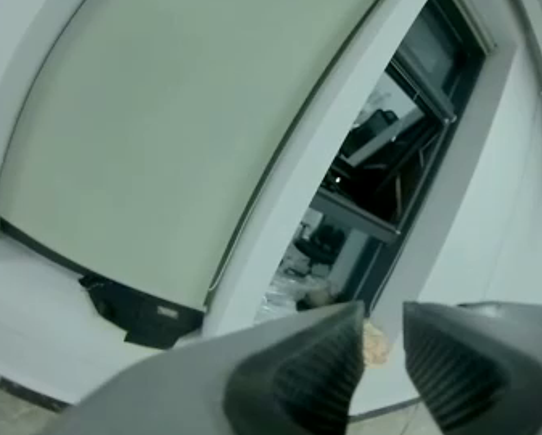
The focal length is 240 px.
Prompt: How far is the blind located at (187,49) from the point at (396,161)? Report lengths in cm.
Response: Around 123.6 cm.

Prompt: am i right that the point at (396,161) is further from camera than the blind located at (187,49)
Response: Yes

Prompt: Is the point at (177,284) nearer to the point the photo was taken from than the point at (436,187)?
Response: Yes

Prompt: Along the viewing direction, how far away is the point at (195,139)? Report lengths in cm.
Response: Depth: 69.6 cm.

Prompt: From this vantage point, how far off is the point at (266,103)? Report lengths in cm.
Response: Estimated at 71.1 cm.

